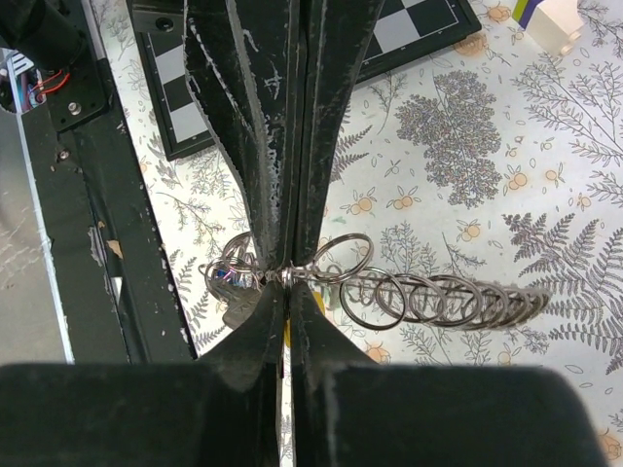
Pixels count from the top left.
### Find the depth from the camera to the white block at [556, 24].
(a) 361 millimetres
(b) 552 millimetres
a

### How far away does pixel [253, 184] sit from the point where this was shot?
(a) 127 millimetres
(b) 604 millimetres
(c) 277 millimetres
a

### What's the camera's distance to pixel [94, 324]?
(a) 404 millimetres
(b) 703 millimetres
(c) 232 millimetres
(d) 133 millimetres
a

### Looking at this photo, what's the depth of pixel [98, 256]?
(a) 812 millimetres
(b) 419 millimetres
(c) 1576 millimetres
b

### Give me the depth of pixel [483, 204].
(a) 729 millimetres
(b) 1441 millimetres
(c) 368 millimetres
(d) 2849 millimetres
c

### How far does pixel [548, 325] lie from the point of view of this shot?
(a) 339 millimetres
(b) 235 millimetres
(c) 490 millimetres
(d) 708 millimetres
a

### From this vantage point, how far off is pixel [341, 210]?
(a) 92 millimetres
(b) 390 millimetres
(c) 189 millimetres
b

